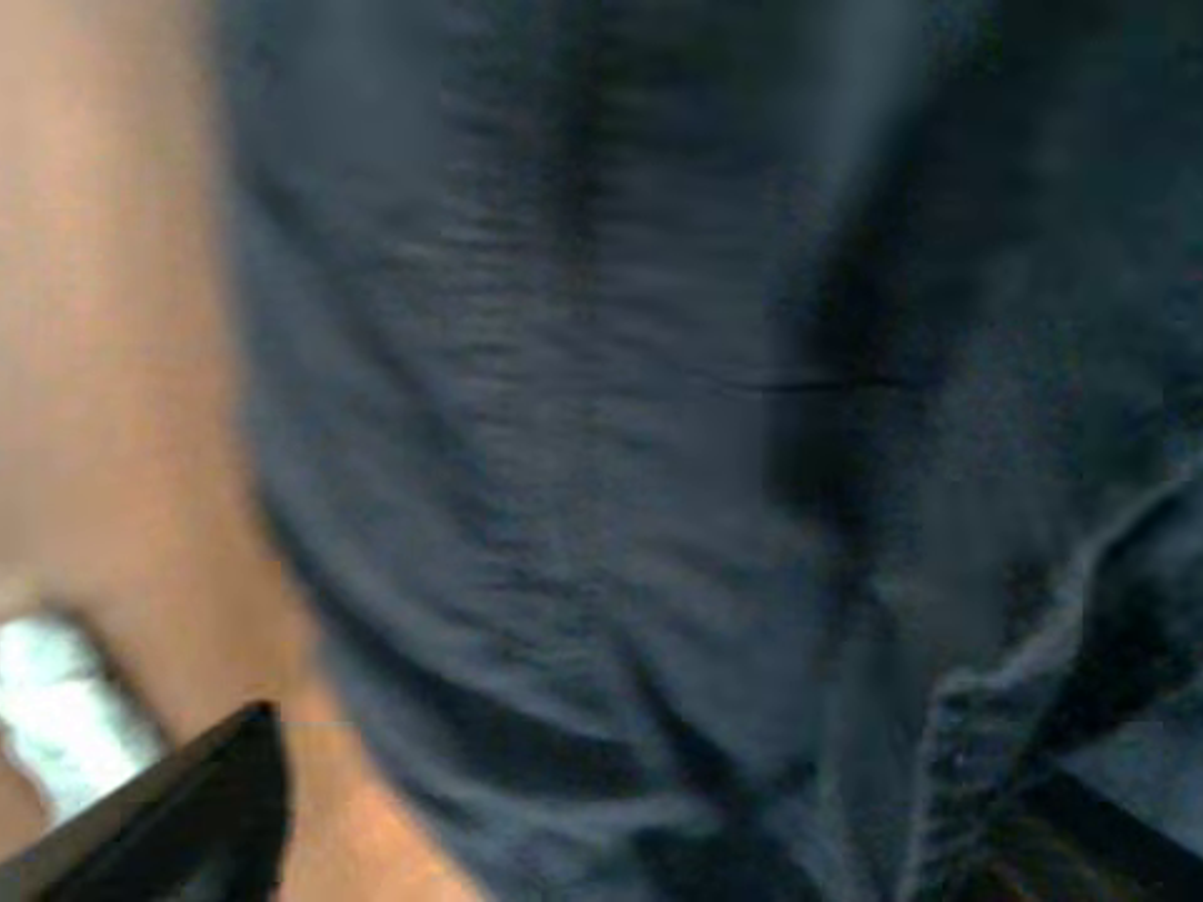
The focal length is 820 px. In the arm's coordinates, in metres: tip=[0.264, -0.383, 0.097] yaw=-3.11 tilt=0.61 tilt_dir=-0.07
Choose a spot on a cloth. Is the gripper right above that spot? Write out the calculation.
Cloth: at (820, 334)
Spot straight below the gripper: (870, 469)
Error right in the image ~ -0.013 m
Error up in the image ~ 0.026 m
Image right, in the arm's axes = (cos(yaw), sin(yaw)) = (cos(-3.11), sin(-3.11)) = (-1.000, -0.032)
Image up, in the arm's axes = (-sin(yaw), cos(yaw)) = (0.032, -1.000)
Move = error right * image right + error up * image up = -0.013 * (-1.000, -0.032) + 0.026 * (0.032, -1.000) = (0.014, -0.026) m
Target = tip + move = (0.264, -0.383) + (0.014, -0.026) = (0.278, -0.409) m
Distance to move = sqrt(0.014**2 + (-0.026)**2) = 0.030 m
Lined up (within 0.02 m)? 0.030 >= 0.02, so no
